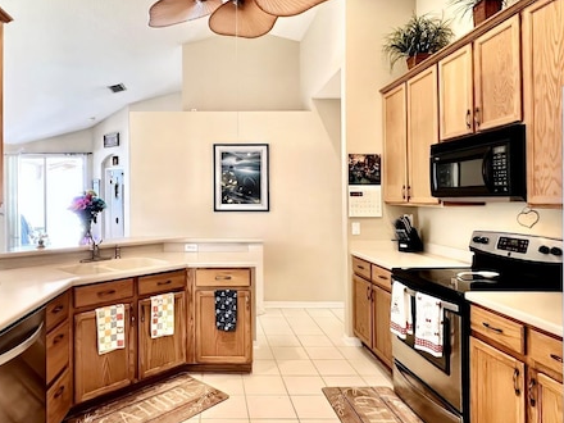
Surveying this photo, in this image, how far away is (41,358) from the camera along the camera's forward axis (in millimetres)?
2148

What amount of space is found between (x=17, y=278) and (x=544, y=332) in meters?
2.81

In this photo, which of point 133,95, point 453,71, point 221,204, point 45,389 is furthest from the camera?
point 133,95

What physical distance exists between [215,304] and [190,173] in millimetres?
2688

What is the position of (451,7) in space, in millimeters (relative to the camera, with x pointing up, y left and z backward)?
(1689, -1398, -3669)

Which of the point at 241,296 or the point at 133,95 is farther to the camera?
the point at 133,95

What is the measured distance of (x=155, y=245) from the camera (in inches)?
163

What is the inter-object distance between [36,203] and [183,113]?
223 inches

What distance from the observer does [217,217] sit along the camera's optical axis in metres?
5.72

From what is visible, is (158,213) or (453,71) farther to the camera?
(158,213)

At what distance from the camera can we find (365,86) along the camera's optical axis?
166 inches

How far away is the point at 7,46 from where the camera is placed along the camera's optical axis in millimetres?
4770

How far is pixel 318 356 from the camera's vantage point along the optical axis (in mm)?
3955

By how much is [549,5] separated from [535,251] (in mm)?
1270

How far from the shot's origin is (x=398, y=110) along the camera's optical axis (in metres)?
3.92

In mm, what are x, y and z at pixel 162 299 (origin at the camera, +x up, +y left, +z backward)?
(-650, 891, -3200)

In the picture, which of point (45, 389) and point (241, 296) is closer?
point (45, 389)

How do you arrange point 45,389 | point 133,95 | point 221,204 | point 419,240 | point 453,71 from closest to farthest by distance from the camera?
point 45,389 → point 453,71 → point 419,240 → point 221,204 → point 133,95

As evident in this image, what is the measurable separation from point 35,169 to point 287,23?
673cm

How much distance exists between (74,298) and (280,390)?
5.23 ft

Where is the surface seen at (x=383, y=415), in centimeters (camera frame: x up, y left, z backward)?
(-132, -66, -284)

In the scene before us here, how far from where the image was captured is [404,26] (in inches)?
167

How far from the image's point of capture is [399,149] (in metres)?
3.91
